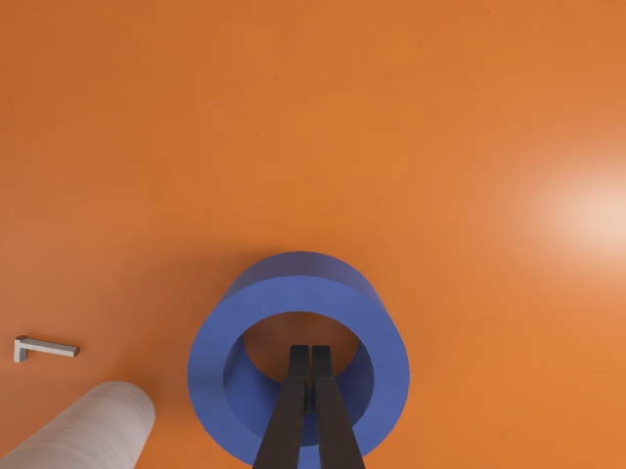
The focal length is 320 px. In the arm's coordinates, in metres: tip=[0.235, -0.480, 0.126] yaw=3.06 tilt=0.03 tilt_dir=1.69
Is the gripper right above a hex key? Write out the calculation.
Hex key: at (41, 346)
Spot straight below the gripper: (310, 334)
Gap right in the picture: about -0.169 m
Gap up in the picture: about -0.007 m
Picture right, in the arm's axes = (cos(yaw), sin(yaw)) = (cos(3.06), sin(3.06)) = (-0.997, 0.082)
Picture up, in the arm's axes = (-sin(yaw), cos(yaw)) = (-0.082, -0.997)
Move = gap right * picture right + gap up * picture up = -0.169 * (-0.997, 0.082) + (-0.007) * (-0.082, -0.997) = (0.169, -0.007) m
New position = tip + move = (0.235, -0.480) + (0.169, -0.007) = (0.404, -0.487) m
Distance to move = sqrt(0.169^2 + (-0.007)^2) = 0.169 m
Lined up (within 0.02 m)? 0.169 >= 0.02, so no
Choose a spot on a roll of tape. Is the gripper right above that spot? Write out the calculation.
Roll of tape: at (252, 395)
Spot straight below the gripper: (310, 334)
Gap right in the picture: about -0.033 m
Gap up in the picture: about -0.026 m
Picture right, in the arm's axes = (cos(yaw), sin(yaw)) = (cos(3.06), sin(3.06)) = (-0.997, 0.082)
Picture up, in the arm's axes = (-sin(yaw), cos(yaw)) = (-0.082, -0.997)
Move = gap right * picture right + gap up * picture up = -0.033 * (-0.997, 0.082) + (-0.026) * (-0.082, -0.997) = (0.035, 0.023) m
New position = tip + move = (0.235, -0.480) + (0.035, 0.023) = (0.270, -0.457) m
Distance to move = sqrt(0.035^2 + 0.023^2) = 0.042 m
Lined up (within 0.02 m)? 0.042 >= 0.02, so no
